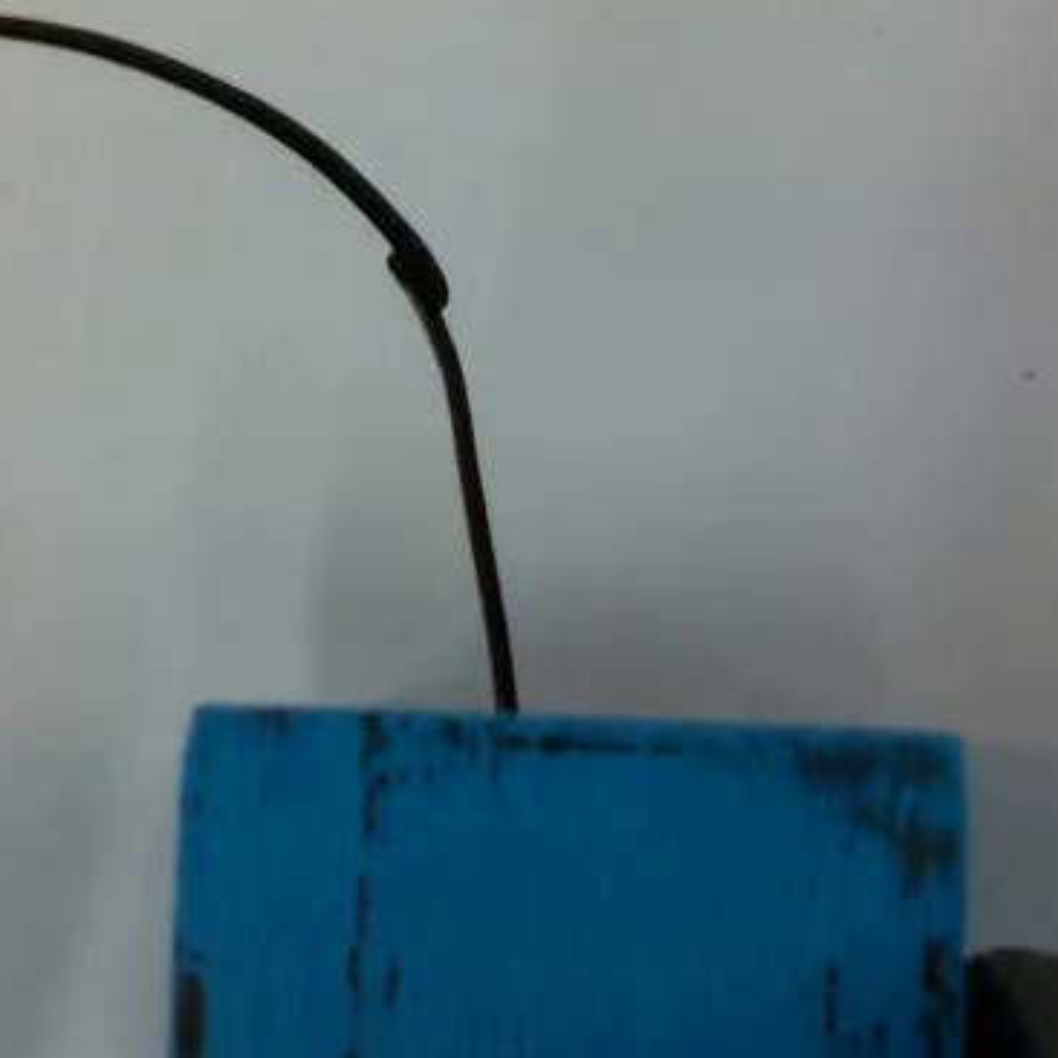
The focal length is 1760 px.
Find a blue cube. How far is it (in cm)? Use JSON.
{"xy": [565, 969], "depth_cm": 9.8}
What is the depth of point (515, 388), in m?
0.167
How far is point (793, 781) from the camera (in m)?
0.098
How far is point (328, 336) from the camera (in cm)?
17.1
